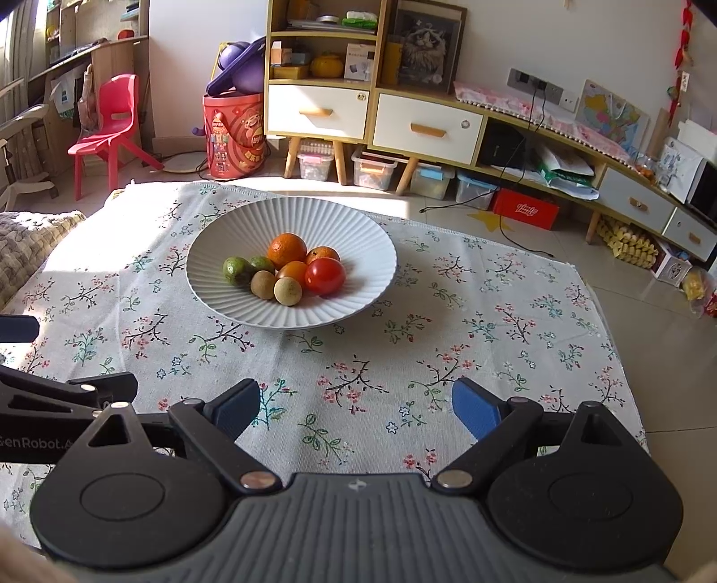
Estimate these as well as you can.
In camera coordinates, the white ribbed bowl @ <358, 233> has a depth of 36.9 cm.
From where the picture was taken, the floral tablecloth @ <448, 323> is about 33.5 cm away.
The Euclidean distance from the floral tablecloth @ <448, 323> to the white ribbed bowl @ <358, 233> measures 13.9 cm.
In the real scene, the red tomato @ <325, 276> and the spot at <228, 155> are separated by 113.4 cm, point to point.
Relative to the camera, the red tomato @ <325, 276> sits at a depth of 29.6 cm.
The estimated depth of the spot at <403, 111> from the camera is 98.0 cm.
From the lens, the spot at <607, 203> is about 102.1 cm away.
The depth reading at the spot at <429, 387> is 27.5 cm.
